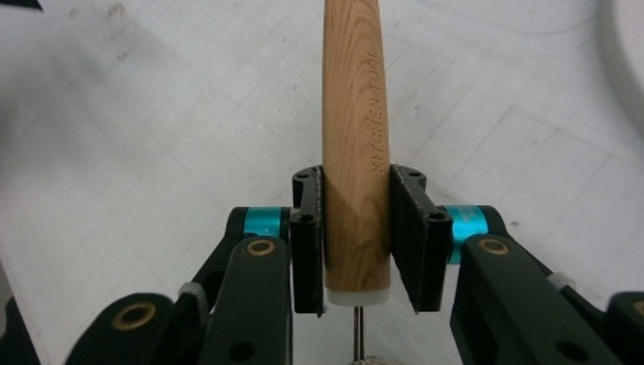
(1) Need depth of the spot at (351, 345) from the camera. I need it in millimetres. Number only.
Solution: 130
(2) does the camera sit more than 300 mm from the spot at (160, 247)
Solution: No
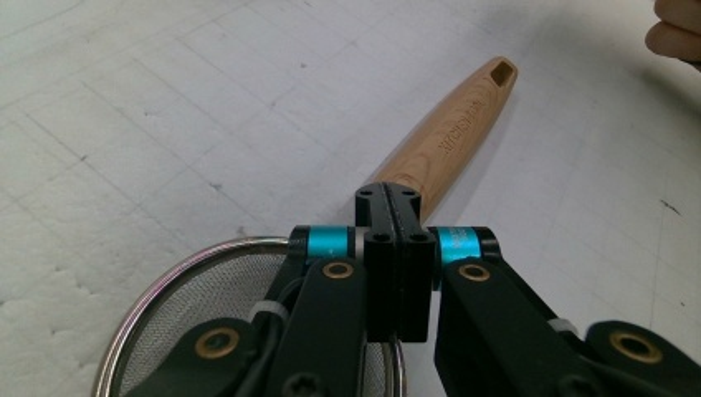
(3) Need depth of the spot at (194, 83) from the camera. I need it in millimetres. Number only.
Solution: 135
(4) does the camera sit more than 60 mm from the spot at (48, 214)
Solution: Yes
